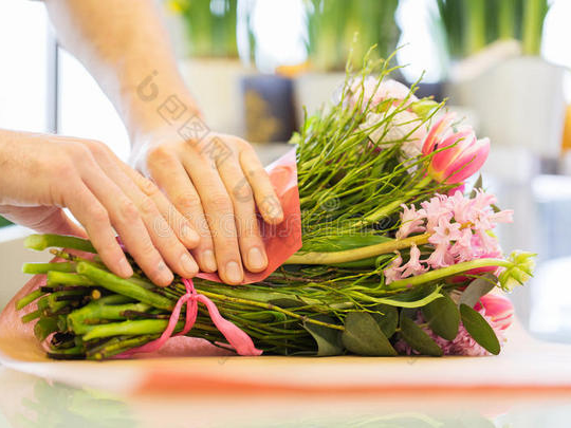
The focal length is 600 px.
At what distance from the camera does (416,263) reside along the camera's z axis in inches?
21.1

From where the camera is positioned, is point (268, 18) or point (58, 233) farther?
point (268, 18)

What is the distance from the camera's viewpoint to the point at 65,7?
0.81 metres

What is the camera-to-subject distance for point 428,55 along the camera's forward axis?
11.6ft

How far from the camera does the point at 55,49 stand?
2.99 metres

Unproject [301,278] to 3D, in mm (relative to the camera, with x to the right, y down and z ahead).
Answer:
(15, 61, 562)

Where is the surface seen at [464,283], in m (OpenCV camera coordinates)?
(0.17, 0.07, 0.58)

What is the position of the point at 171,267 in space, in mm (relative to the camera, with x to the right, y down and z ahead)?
(-100, 47, 524)

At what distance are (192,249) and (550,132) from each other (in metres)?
2.51

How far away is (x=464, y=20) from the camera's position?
337 cm

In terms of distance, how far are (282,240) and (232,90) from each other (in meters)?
2.41

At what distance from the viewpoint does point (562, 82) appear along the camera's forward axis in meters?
2.65

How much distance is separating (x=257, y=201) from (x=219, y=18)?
2.93m

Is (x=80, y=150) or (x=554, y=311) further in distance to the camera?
(x=554, y=311)

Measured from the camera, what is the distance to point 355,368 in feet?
1.58

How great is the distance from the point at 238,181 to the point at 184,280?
119mm

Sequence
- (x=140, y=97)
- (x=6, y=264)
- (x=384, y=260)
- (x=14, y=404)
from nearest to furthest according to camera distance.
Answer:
(x=14, y=404) < (x=384, y=260) < (x=140, y=97) < (x=6, y=264)

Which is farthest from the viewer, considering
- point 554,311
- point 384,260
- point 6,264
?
point 554,311

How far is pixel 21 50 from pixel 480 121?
2079 mm

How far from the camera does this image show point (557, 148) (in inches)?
106

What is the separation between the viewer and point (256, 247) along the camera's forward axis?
55 cm

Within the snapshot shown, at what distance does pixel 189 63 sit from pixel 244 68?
1.00 ft
